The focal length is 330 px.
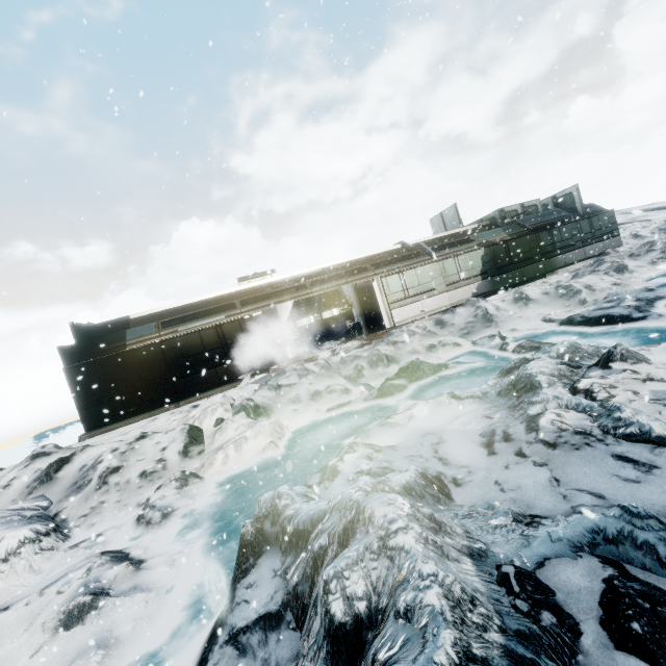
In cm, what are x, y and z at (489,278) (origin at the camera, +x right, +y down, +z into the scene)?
(904, -315, 1922)

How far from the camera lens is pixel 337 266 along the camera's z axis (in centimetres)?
1933

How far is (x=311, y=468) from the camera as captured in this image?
7031 millimetres

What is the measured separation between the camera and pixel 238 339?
15070mm

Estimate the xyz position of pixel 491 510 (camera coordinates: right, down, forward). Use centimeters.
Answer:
(175, 196, 368)

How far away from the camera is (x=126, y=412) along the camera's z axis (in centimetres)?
1368

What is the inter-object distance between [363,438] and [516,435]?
3033mm

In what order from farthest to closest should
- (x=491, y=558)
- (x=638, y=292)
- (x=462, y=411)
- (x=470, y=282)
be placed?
(x=470, y=282) > (x=638, y=292) > (x=462, y=411) > (x=491, y=558)

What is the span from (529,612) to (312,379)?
9.89 m

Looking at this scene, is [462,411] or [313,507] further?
[462,411]

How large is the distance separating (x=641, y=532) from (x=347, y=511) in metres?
2.19

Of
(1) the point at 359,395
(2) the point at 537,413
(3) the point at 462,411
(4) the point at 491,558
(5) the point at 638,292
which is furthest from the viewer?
(5) the point at 638,292

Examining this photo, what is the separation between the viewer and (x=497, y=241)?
64.7 ft

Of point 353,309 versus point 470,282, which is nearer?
point 353,309

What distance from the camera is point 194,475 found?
7.68 meters

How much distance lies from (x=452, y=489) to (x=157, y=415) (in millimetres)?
12306

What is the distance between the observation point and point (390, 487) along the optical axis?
4000 mm

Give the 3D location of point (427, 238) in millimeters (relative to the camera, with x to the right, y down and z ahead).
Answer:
(6142, -6142, 21719)

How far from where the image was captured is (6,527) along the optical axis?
650 centimetres

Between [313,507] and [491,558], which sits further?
[313,507]

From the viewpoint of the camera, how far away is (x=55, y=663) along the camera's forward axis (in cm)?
361

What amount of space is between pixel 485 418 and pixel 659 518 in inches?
146

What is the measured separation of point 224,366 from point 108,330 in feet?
19.9
